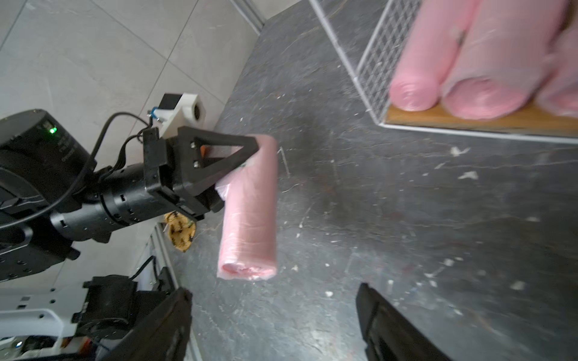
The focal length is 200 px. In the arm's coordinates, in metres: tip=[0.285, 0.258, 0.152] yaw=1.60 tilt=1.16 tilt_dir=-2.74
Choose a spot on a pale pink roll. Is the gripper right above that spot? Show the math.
Pale pink roll: pixel (250, 212)
Going straight down, the gripper lands at: (378, 306)
Error right in the image ≈ -0.058 m
Error up in the image ≈ 0.065 m
Image right, in the arm's axes = (cos(yaw), sin(yaw)) = (cos(1.60), sin(1.60)) = (-0.029, 1.000)
Image up, in the arm's axes = (-sin(yaw), cos(yaw)) = (-1.000, -0.029)
Move = error right × image right + error up × image up = -0.058 × (-0.029, 1.000) + 0.065 × (-1.000, -0.029) = (-0.063, -0.060) m
Target = tip + move = (0.285, 0.258) + (-0.063, -0.060) = (0.222, 0.198) m
Length of the move = √((-0.063)² + (-0.060)²) = 0.087 m
Lined up (within 0.02 m)? 0.087 ≥ 0.02, so no
